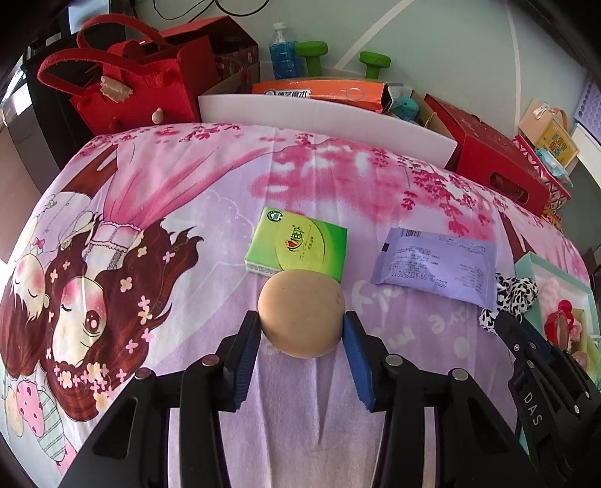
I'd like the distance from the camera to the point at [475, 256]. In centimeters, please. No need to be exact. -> About 13 cm.
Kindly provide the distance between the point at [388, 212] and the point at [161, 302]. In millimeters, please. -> It's about 208 mm.
